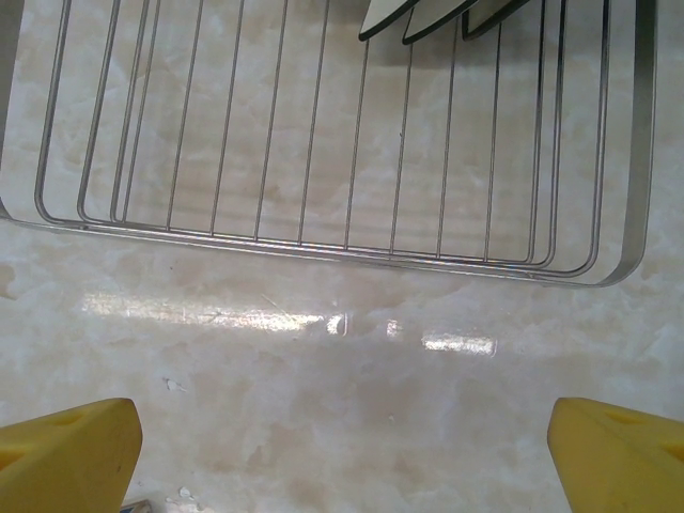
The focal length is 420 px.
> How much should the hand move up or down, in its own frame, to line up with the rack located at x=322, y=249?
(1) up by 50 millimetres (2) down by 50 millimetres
(2)
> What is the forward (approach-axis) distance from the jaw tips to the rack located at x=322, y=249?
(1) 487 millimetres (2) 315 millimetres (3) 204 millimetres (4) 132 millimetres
(3)
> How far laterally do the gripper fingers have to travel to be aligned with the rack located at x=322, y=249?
left by 14 millimetres
